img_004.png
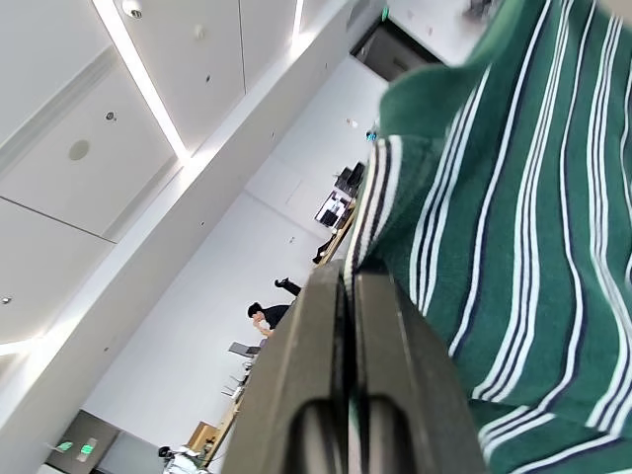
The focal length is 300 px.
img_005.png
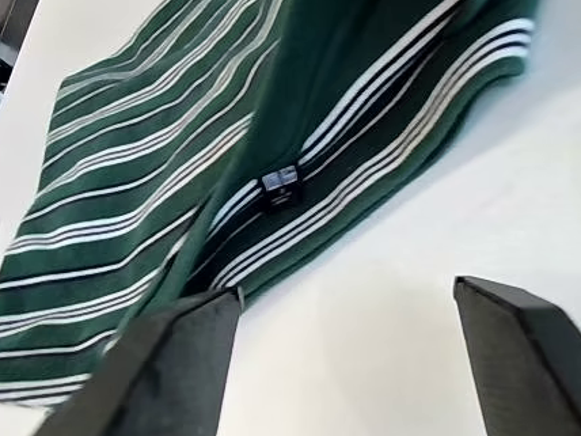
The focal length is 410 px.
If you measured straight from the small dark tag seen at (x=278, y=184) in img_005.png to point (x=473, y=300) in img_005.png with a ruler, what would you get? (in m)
0.105 metres
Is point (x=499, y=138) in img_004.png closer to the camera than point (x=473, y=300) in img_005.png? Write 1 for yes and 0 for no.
0
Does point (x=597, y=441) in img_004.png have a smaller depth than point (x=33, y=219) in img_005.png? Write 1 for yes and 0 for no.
1
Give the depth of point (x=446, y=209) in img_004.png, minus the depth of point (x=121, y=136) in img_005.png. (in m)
-0.183 metres
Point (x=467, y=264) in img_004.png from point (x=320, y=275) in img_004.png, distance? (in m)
0.067 metres
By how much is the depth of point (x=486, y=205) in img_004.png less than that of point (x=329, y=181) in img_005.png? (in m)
0.041 metres
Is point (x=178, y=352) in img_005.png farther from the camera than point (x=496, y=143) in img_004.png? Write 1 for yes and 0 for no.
0
